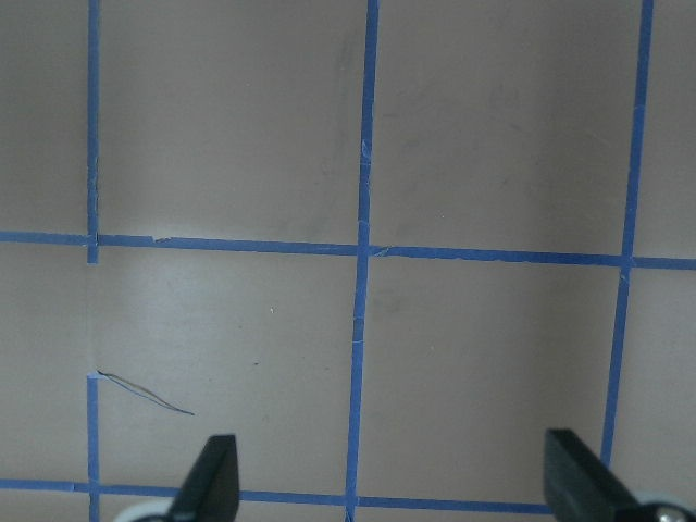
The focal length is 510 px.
Question: Not the pixel distance, the real one: how far is the spot at pixel (470, 346) from the spot at pixel (148, 506) (inches)?
Answer: 13.5 inches

Question: Report the point-to-point distance between the spot at pixel (678, 54) and the spot at pixel (588, 136). Use inches.
Answer: 4.0 inches

Question: How far from the camera would you say the spot at pixel (588, 136) is (inches)?
Answer: 17.5 inches

Question: Depth estimate for the spot at pixel (148, 506), please. Use inches.
Answer: 19.1 inches

Question: Is the spot at pixel (471, 101) out past 40 inches from the camera? Answer yes or no.
Answer: No

Question: How far is the spot at pixel (426, 297) located from the spot at pixel (471, 101) (inches)?
Answer: 7.0 inches

